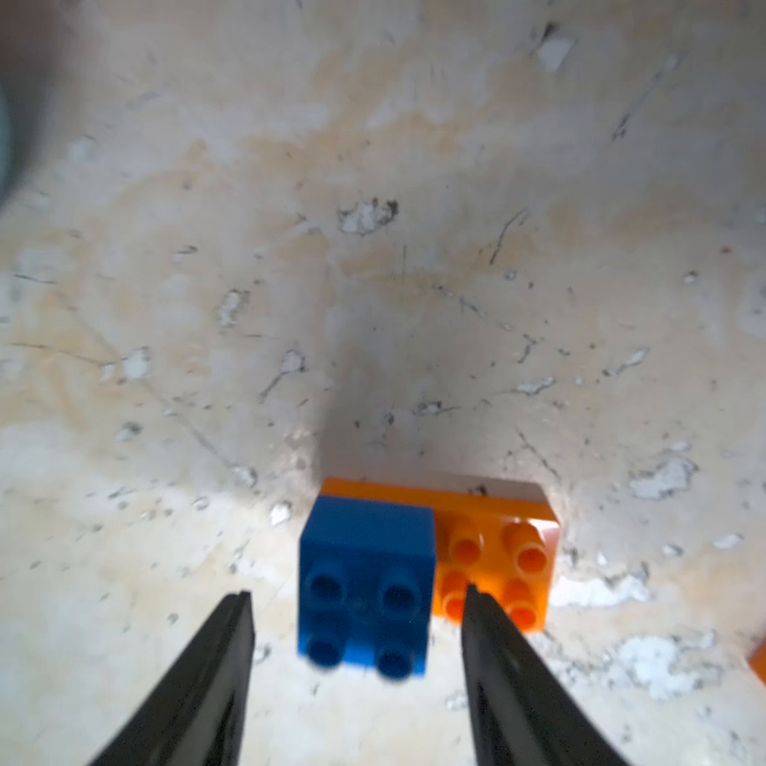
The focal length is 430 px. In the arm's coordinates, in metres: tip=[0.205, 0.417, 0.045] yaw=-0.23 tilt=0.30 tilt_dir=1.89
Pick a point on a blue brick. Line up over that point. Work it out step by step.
Blue brick: pixel (365, 591)
Where the gripper would land: (342, 620)
Offset right in the image ≈ 0.005 m
Offset up in the image ≈ 0.007 m
Image right, in the arm's axes = (cos(yaw), sin(yaw)) = (cos(-0.23), sin(-0.23)) = (0.974, -0.228)
Image up, in the arm's axes = (-sin(yaw), cos(yaw)) = (0.228, 0.974)
Move = offset right * image right + offset up * image up = 0.005 * (0.974, -0.228) + 0.007 * (0.228, 0.974) = (0.006, 0.006) m
New position = tip + move = (0.205, 0.417) + (0.006, 0.006) = (0.211, 0.423) m
Distance to move = sqrt(0.006^2 + 0.006^2) = 0.008 m
Lined up already (within 0.02 m)? 0.008 < 0.02, so yes
